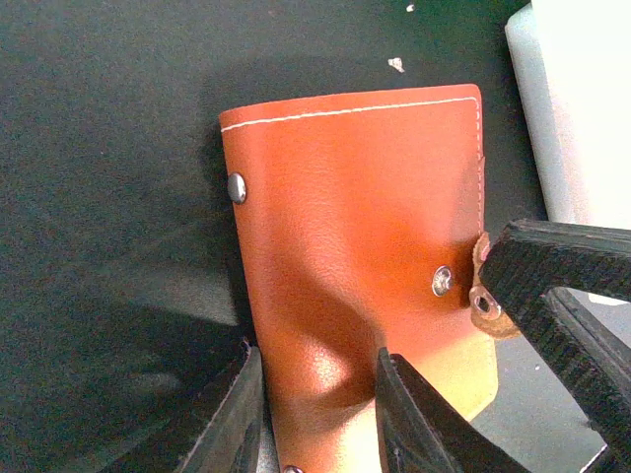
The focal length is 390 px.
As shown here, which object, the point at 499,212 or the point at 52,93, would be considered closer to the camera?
the point at 52,93

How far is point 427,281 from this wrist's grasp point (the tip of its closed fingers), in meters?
0.037

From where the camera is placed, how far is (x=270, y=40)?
0.090 m

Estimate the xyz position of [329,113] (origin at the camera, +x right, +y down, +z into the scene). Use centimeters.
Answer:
(0.3, -2.6, 7.9)

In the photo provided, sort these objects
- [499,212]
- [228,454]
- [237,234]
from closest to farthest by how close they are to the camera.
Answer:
[228,454]
[237,234]
[499,212]

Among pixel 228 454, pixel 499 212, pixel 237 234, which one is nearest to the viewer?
pixel 228 454

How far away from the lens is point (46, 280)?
0.233 feet

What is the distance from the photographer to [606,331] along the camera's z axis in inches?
3.58

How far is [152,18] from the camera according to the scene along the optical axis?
0.076 meters

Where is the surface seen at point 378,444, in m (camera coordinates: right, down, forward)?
(0.016, 0.053, 0.099)

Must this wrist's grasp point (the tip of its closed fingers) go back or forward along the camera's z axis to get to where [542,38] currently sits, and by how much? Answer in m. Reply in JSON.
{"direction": "forward", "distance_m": 0.020}

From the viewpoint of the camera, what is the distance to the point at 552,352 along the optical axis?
8.5cm

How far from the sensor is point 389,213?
9.1 centimetres

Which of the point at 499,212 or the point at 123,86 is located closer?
the point at 123,86

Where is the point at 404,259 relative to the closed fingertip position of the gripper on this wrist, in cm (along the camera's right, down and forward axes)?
(2.1, -2.8, 0.1)

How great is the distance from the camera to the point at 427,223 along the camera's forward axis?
0.326 feet

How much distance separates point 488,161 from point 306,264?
0.311ft

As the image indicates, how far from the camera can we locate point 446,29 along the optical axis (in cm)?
12.2

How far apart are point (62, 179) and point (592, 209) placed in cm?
16.4

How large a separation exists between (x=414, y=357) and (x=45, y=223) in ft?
0.296

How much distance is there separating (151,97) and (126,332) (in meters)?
0.048

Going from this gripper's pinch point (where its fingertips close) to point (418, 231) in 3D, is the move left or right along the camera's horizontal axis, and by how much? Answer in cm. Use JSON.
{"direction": "right", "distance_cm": 2.5}

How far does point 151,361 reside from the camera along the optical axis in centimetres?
8.3

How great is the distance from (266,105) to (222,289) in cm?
4.3

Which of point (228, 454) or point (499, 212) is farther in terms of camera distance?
point (499, 212)

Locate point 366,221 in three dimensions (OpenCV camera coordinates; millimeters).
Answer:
(11, -4, 88)

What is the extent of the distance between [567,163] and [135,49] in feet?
0.462
